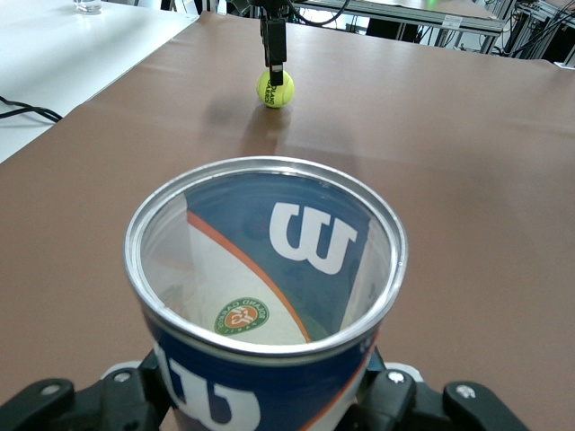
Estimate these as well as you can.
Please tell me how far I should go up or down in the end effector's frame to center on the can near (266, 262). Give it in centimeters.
up: 4 centimeters
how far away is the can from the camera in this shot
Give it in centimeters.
16 centimeters
